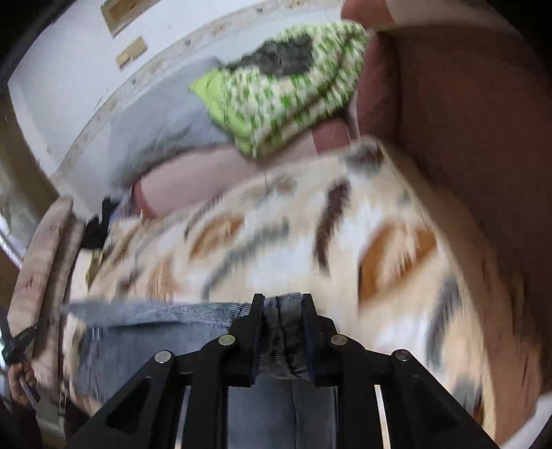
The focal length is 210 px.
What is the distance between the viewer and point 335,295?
0.908ft

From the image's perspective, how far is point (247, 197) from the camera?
1.758 ft

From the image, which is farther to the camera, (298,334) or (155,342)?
(155,342)

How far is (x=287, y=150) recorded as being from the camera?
21.39 inches

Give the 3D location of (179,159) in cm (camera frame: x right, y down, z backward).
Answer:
(-31.9, -26.8, -58.9)

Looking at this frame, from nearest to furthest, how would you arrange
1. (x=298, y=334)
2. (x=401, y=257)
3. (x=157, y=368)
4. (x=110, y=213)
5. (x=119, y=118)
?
(x=157, y=368) → (x=298, y=334) → (x=401, y=257) → (x=119, y=118) → (x=110, y=213)

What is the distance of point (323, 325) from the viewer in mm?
88

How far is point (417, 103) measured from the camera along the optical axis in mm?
338

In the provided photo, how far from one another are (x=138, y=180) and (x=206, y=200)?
0.311 meters

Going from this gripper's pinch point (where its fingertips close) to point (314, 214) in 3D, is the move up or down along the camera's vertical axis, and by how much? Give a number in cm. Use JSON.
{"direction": "up", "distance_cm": 9.1}

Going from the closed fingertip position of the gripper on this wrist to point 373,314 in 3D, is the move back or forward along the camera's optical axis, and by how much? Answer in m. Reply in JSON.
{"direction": "forward", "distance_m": 0.108}

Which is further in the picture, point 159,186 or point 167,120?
point 159,186

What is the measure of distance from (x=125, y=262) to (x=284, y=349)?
677mm

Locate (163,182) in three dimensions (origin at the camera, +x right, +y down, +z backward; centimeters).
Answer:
(-39.6, -20.6, -62.6)

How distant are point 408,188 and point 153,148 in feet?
2.336

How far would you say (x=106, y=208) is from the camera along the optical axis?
2.719ft

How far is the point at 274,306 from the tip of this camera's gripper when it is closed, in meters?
0.010

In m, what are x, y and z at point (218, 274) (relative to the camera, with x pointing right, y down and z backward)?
(-0.113, 0.057, -0.381)

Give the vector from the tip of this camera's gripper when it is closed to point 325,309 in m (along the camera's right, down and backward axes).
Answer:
(0.060, 0.051, -0.140)

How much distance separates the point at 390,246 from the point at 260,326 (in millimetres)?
262

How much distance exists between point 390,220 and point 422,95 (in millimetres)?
324

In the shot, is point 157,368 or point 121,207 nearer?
point 157,368

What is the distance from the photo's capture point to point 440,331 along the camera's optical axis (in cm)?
18.1

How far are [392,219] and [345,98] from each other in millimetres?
357

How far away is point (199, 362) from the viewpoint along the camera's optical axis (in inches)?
2.43

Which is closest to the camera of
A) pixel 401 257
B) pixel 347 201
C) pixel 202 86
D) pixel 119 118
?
pixel 401 257

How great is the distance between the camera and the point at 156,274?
45.6 cm
